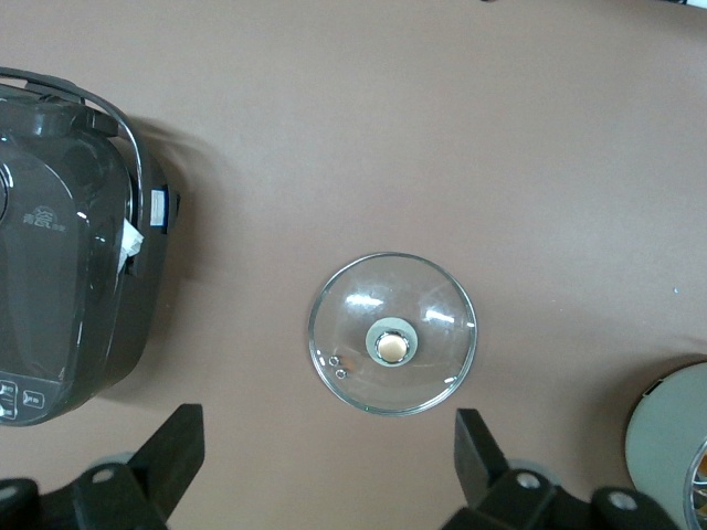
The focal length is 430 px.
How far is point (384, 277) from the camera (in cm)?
61.4
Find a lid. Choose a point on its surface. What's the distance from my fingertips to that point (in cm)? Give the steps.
Where the fingertips would meet: pixel (330, 431), depth: about 16.4 cm
Lid: pixel (392, 348), depth: about 56.2 cm
Ahead = object depth - fingertip depth = 56.2 - 16.4 = 39.8 cm
Right of the fingertips: about 5.7 cm
Down from the fingertips: about 4.1 cm
Total distance = sqrt(ahead^2 + right^2 + down^2) = sqrt(39.8^2 + 5.7^2 + 4.1^2) = 40.4 cm
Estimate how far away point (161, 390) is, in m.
0.649
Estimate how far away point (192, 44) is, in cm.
59.1
